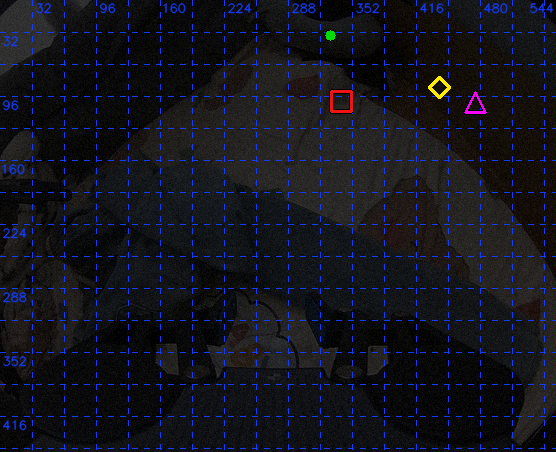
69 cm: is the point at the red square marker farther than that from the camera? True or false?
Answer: False.
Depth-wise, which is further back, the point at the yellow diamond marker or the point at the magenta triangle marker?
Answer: The point at the yellow diamond marker.
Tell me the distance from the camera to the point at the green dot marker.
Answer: Roughly 41.1 cm.
